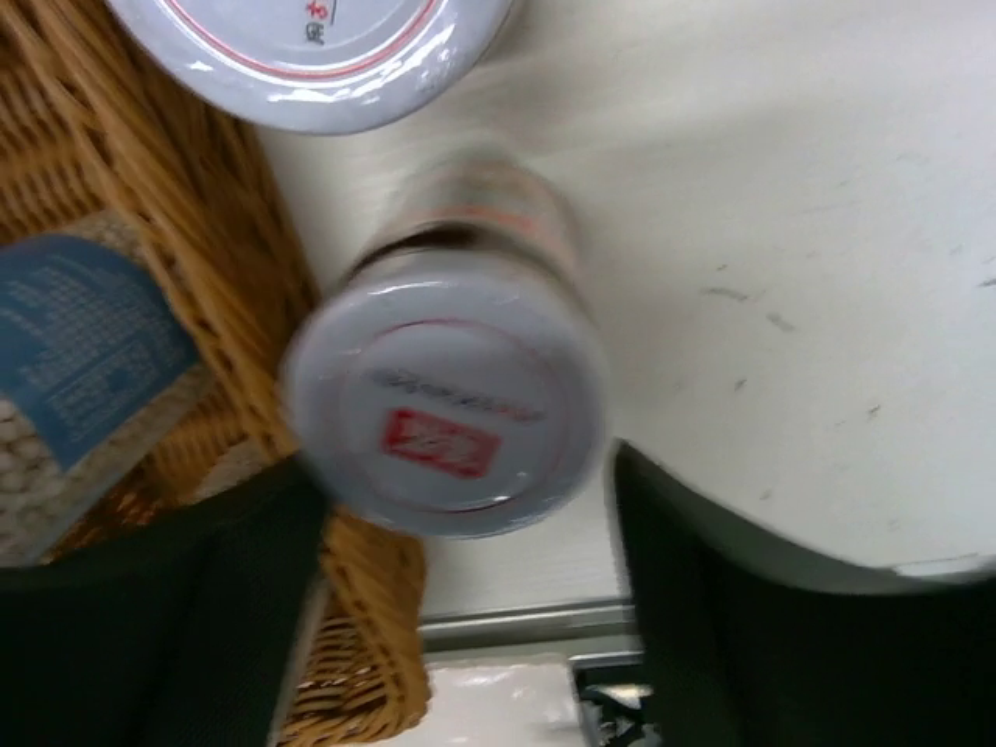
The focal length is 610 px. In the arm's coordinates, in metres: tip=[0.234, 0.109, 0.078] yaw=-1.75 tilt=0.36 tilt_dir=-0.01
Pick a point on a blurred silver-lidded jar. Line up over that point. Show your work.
Blurred silver-lidded jar: pixel (448, 406)
Spot straight below the gripper: (472, 450)
Gap right in the picture ~ -0.001 m
Gap up in the picture ~ 0.028 m
Picture right, in the arm's axes = (cos(yaw), sin(yaw)) = (cos(-1.75), sin(-1.75)) = (-0.178, -0.984)
Picture up, in the arm's axes = (-sin(yaw), cos(yaw)) = (0.984, -0.178)
Move = gap right * picture right + gap up * picture up = -0.001 * (-0.178, -0.984) + 0.028 * (0.984, -0.178) = (0.028, -0.004) m
Goal = tip + move = (0.234, 0.109) + (0.028, -0.004) = (0.262, 0.105) m
Length of the move = sqrt(0.028**2 + (-0.004)**2) = 0.028 m
Lined up already (within 0.02 m)? 0.028 >= 0.02, so no
